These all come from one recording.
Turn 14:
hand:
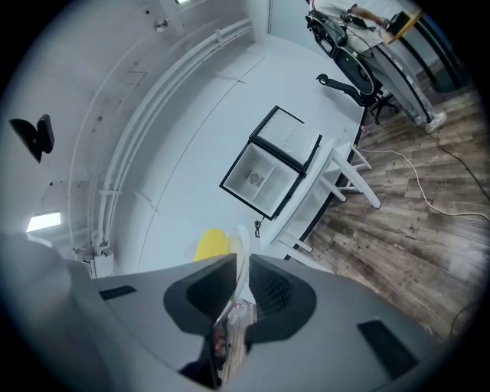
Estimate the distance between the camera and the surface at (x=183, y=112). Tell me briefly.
About 140 cm.
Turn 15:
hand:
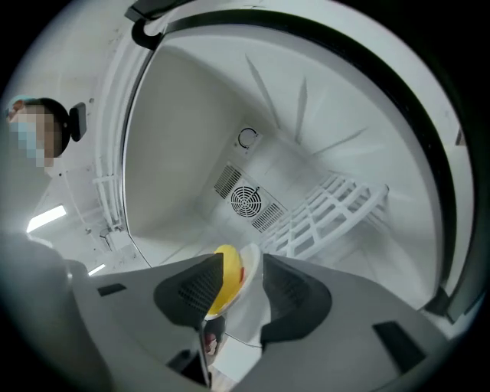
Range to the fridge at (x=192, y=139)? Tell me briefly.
Somewhere near 18 cm.
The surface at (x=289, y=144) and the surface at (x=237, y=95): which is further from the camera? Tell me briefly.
The surface at (x=289, y=144) is further away.
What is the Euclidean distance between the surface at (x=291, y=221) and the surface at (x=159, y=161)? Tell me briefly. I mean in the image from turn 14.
About 187 cm, straight-line.
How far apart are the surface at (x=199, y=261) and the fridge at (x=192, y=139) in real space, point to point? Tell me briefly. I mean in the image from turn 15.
Looks like 19 cm.
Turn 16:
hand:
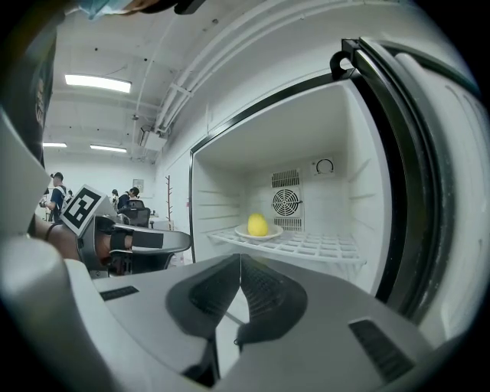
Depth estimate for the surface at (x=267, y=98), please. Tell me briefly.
I'd say 15 cm.
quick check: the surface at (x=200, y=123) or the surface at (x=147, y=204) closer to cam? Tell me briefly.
The surface at (x=200, y=123) sits closer.
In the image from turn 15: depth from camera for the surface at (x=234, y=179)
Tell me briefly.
It's about 28 cm away.
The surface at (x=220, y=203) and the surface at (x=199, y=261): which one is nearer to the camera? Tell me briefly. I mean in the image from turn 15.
The surface at (x=199, y=261), by the look of it.
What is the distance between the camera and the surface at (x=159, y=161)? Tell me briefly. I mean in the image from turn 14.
Around 149 cm.
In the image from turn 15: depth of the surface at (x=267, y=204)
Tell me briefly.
Roughly 26 cm.
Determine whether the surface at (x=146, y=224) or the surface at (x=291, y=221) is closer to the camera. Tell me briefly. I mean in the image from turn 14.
The surface at (x=291, y=221).
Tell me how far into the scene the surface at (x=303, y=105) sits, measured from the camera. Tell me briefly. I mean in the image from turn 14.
I'd say 127 cm.
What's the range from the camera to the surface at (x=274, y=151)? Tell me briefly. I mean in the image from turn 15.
The depth is 23 cm.
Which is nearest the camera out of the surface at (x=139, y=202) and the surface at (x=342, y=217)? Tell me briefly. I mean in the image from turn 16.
Should be the surface at (x=342, y=217).
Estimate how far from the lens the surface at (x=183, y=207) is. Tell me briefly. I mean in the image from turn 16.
Roughly 194 cm from the viewpoint.
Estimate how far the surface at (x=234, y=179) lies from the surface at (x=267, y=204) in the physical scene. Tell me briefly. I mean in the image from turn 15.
That's roughly 10 cm.
